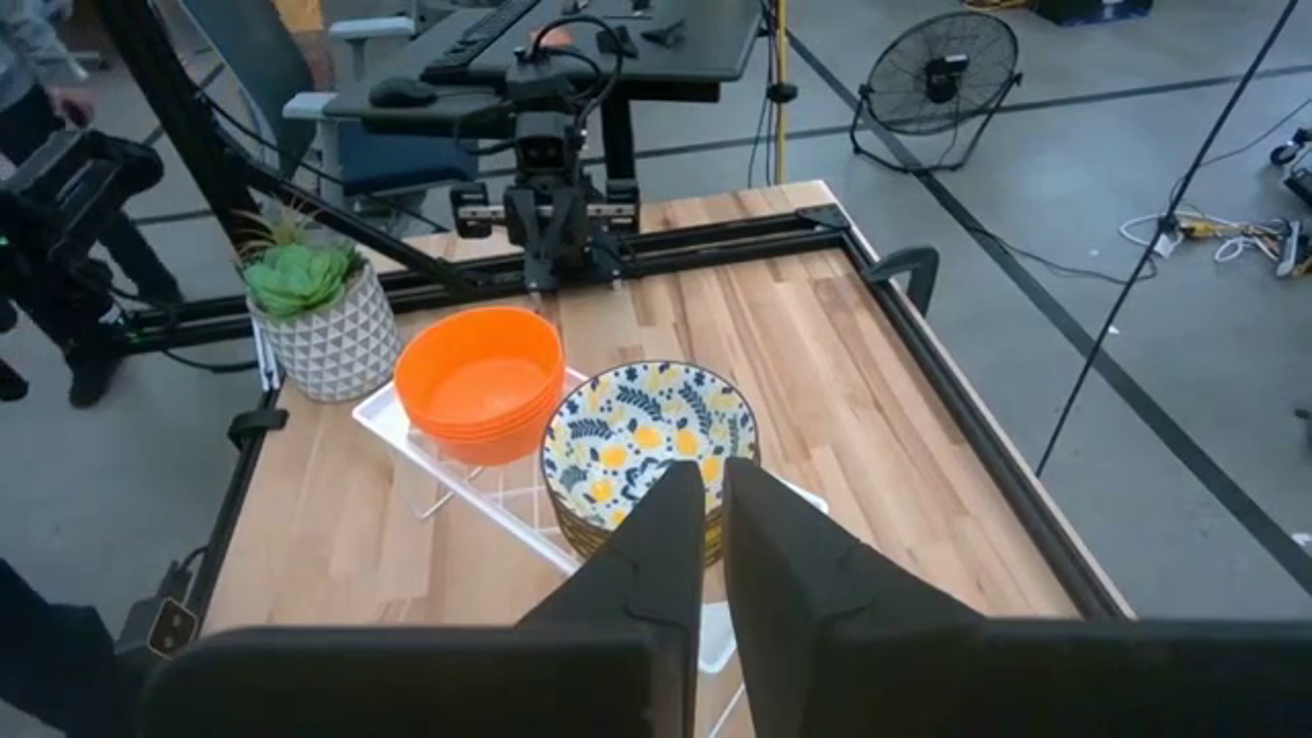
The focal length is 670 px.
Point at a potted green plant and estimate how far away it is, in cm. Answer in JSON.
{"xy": [316, 298], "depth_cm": 67.4}
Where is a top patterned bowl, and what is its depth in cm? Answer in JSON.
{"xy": [652, 417], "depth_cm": 43.0}
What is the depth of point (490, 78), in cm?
99.2
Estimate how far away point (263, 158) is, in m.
0.760
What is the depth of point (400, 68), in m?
1.105
